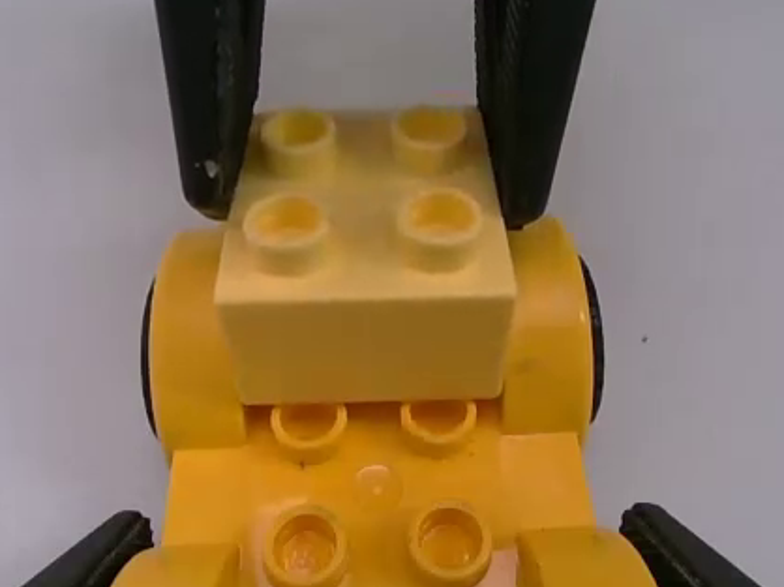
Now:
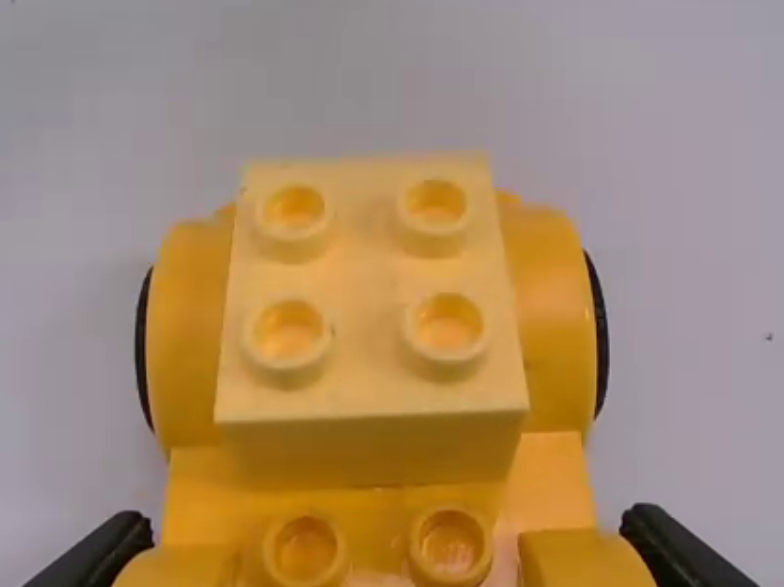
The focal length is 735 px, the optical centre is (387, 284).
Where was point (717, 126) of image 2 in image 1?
[608, 131]
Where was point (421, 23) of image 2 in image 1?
[323, 43]
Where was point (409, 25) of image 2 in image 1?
[311, 45]
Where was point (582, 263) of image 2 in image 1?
moved
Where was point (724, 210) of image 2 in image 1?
[613, 211]
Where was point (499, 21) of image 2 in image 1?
[400, 39]
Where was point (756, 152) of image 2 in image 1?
[646, 155]
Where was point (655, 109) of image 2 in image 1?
hidden
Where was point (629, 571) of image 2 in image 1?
on the gripper
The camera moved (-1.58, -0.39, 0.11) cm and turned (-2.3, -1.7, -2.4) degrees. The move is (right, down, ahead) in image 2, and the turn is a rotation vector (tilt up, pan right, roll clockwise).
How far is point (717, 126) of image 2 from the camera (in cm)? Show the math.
Match in image 1: (608, 131)
Lens distortion: small
Corrected for the turn = (608, 131) rotated by (2.3, 1.7, 2.4) degrees = (641, 108)
Disparity in x = 641 - 717 = -76 px
Pixels from centre = 641 - 387 = 254 px
Depth = (focal length * move right - pixels from centre * move ahead) / disparity = (735 * (-1.58) - 254 * 0.11) / (-76) = (-1161.3 - 27.94) / (-76) = -1189.24 / (-76) = 15.6 cm
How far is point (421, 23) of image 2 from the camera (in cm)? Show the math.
Match in image 1: (323, 43)
Lens distortion: small
Corrected for the turn = (323, 43) rotated by (2.3, 1.7, 2.4) degrees = (355, 8)
Disparity in x = 355 - 421 = -66 px
Pixels from centre = 355 - 387 = -32 px
Depth = (focal length * move right - pixels from centre * move ahead) / disparity = (735 * (-1.58) - (-32) * 0.11) / (-66) = (-1161.3 - (-3.52)) / (-66) = -1157.78 / (-66) = 17.5 cm
